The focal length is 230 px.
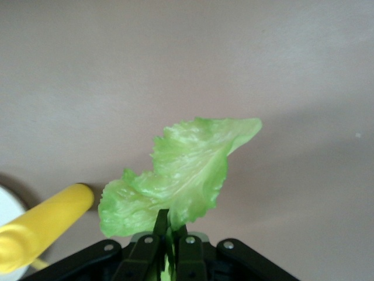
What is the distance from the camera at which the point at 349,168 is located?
0.327 metres

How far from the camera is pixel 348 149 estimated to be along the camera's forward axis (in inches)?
12.70

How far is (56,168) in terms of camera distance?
339mm

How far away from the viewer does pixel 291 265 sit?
0.352 meters

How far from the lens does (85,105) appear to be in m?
0.324

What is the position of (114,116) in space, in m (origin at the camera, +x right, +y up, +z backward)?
(-0.106, 0.036, -0.325)

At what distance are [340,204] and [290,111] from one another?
161 mm

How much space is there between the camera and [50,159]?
337 millimetres

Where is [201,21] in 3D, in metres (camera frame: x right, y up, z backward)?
(0.017, 0.160, -0.302)

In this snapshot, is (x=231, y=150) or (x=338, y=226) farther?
(x=338, y=226)

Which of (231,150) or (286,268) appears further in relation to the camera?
(286,268)

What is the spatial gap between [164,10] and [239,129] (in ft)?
0.726

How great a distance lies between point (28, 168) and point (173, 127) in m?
0.285

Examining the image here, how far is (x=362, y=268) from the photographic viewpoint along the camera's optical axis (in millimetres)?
350

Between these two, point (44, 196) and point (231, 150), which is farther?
point (44, 196)

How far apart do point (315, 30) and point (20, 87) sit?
0.417m

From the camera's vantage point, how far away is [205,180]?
6.34 inches
